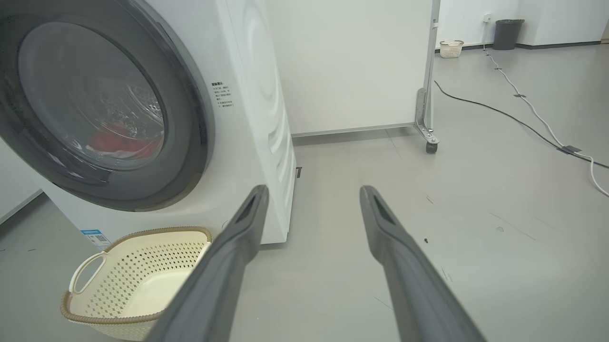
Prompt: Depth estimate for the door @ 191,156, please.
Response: 42.3 cm

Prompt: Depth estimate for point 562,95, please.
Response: 116.0 cm

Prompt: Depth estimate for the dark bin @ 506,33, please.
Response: 197.5 cm

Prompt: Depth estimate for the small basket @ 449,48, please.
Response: 201.1 cm

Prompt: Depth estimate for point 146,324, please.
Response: 39.0 cm

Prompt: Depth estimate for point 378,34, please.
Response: 79.9 cm

